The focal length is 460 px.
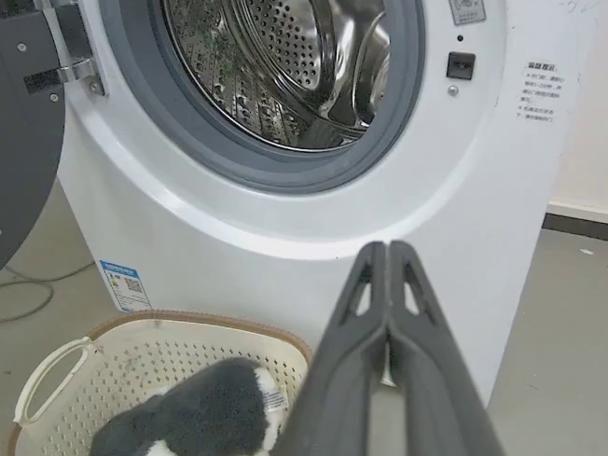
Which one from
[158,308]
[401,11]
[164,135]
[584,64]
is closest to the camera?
[584,64]

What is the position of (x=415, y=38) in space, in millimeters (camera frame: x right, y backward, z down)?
(94, -378, -161)

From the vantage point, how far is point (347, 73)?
825mm

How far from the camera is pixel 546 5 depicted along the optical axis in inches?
12.05

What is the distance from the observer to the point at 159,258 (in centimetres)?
68.0

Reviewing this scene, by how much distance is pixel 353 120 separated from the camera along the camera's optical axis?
86.2 cm

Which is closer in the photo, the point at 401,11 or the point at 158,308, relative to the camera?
the point at 401,11

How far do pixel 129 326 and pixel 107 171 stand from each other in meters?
0.201

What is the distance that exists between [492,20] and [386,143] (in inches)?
5.79

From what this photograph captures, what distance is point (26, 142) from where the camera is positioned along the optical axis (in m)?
0.513

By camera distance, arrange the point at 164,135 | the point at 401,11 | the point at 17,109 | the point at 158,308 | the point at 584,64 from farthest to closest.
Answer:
the point at 158,308 > the point at 164,135 > the point at 17,109 > the point at 401,11 > the point at 584,64

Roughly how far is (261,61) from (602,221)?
29.68 inches

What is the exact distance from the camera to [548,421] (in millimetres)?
604

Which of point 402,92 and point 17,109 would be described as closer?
point 402,92

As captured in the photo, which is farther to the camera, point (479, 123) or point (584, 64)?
point (479, 123)

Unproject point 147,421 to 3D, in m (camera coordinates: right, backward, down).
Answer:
(-0.176, -0.549, 0.221)

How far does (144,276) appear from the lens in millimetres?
724

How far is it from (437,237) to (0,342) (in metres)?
0.767

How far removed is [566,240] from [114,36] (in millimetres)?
908

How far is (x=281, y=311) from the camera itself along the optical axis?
2.095 ft

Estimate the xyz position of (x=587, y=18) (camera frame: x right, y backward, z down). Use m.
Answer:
(0.202, -0.298, -0.152)

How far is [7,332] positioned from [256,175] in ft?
1.967

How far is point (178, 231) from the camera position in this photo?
62.8 centimetres
